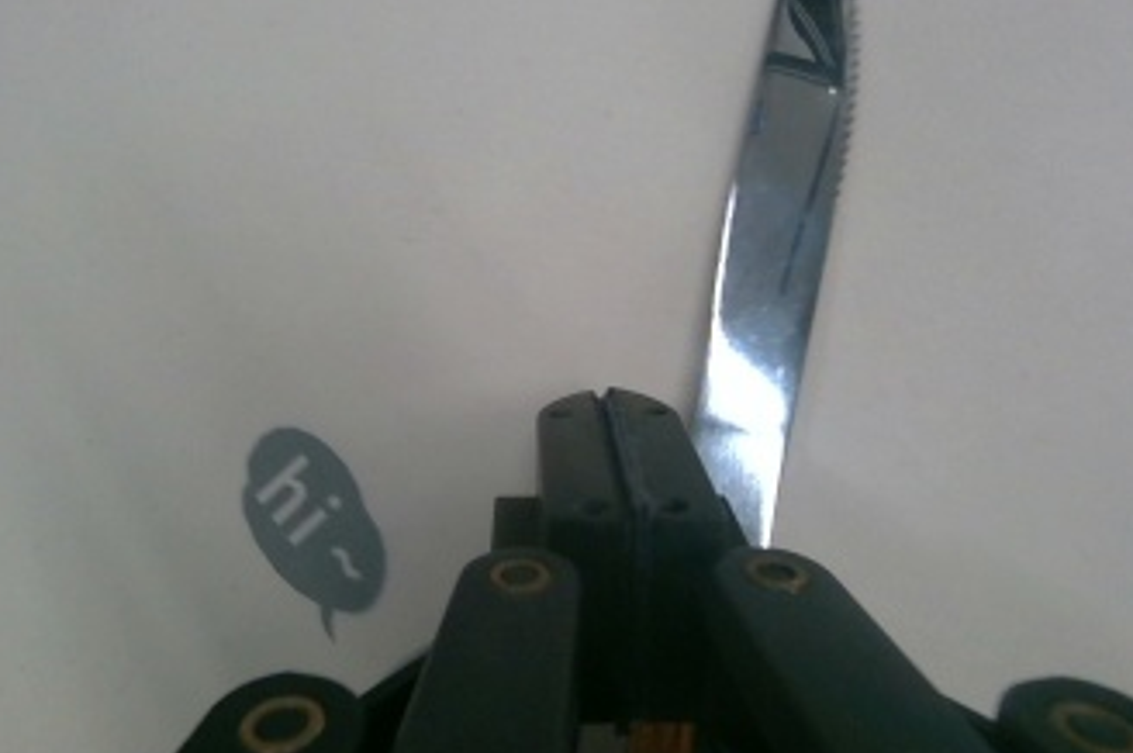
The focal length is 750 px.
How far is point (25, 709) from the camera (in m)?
0.120
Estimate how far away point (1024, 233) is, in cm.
11.1
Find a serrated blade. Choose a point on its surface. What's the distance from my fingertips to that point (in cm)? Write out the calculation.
Where the fingertips would meet: at (590, 454), depth ≈ 11.2 cm
Serrated blade: at (775, 257), depth ≈ 11.6 cm
Ahead = object depth - fingertip depth = 11.6 - 11.2 = 0.4 cm
Right of the fingertips ≈ 2.9 cm
Down from the fingertips ≈ -3.0 cm
Distance = sqrt(ahead^2 + right^2 + down^2) = sqrt(0.4^2 + 2.9^2 + (-3.0)^2) = 4.2 cm
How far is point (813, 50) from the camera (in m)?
0.121
